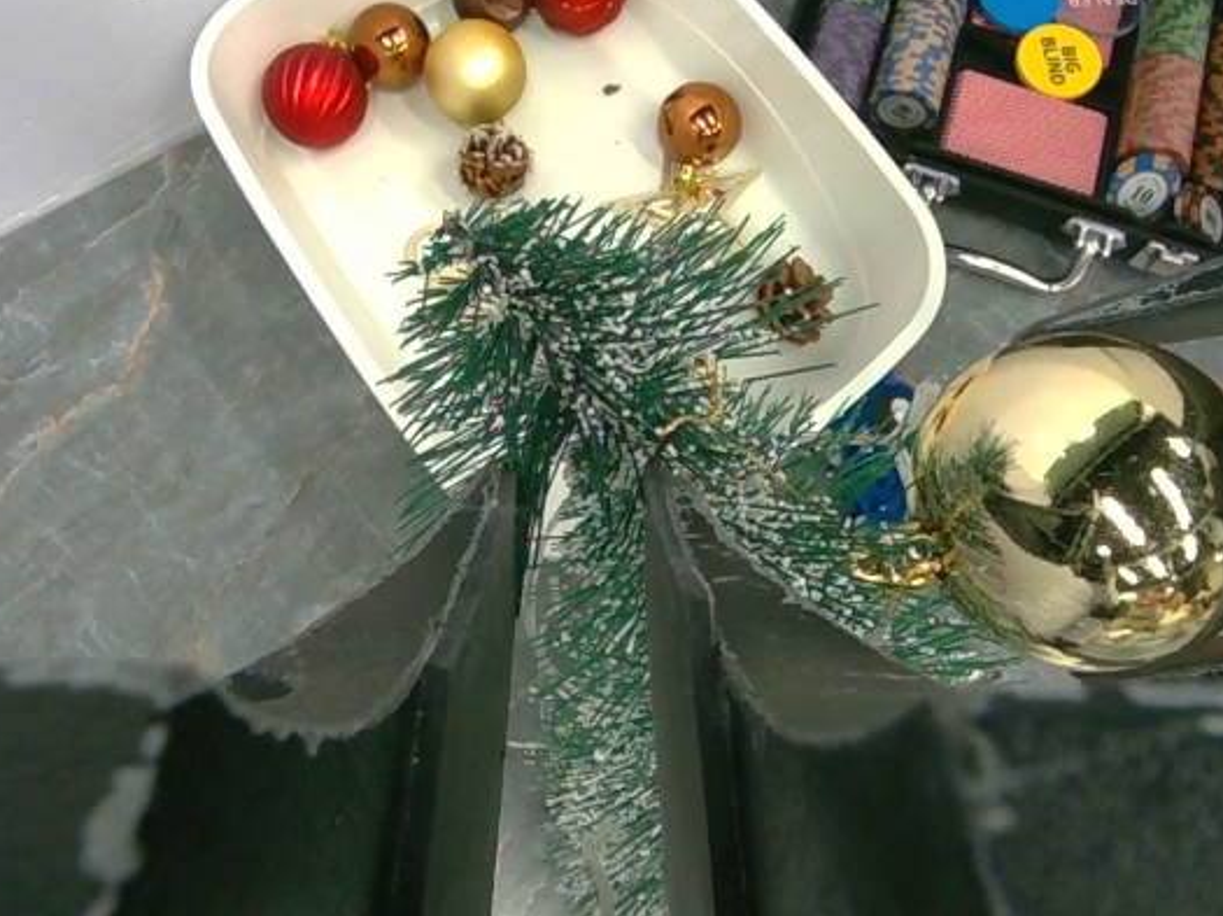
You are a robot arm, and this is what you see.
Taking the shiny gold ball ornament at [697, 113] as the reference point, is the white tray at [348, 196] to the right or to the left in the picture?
left
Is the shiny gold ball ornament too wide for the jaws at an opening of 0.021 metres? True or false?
true
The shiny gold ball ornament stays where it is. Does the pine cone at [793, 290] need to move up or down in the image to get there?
up
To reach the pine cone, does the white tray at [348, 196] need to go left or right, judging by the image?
right
